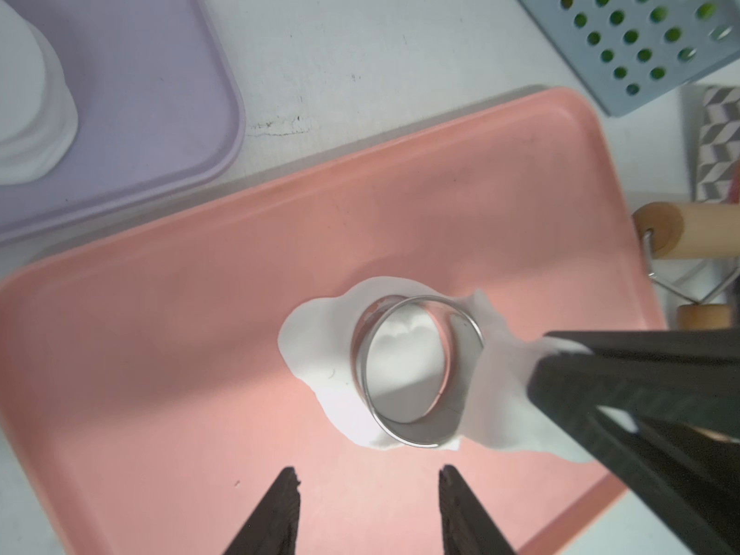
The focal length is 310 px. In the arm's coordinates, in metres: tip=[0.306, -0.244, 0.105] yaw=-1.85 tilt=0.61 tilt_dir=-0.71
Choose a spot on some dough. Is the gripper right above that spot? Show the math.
Dough: at (316, 356)
Where the gripper would land: (304, 396)
Error right in the picture ≈ 0.007 m
Error up in the picture ≈ 0.021 m
Picture right, in the arm's axes = (cos(yaw), sin(yaw)) = (cos(-1.85), sin(-1.85)) = (-0.276, -0.961)
Picture up, in the arm's axes = (-sin(yaw), cos(yaw)) = (0.961, -0.276)
Move = error right × picture right + error up × picture up = 0.007 × (-0.276, -0.961) + 0.021 × (0.961, -0.276) = (0.018, -0.013) m
Target = tip + move = (0.306, -0.244) + (0.018, -0.013) = (0.324, -0.257) m
Length of the move = √(0.018² + (-0.013)²) = 0.022 m
Lined up (within 0.02 m)? 0.022 ≥ 0.02, so no
